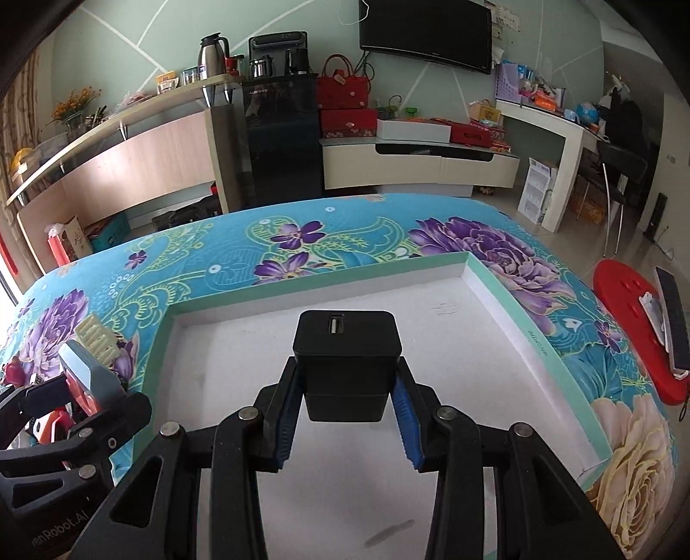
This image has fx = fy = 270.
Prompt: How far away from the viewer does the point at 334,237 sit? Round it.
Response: about 31 centimeters

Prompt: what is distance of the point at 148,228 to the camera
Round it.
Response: about 132 centimeters

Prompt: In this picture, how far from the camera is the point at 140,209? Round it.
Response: about 128 centimeters

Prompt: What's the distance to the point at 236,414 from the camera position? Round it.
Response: about 7 centimeters

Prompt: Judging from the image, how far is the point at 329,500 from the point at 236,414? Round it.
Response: about 10 centimeters

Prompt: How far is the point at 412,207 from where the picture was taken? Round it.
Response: about 36 centimeters

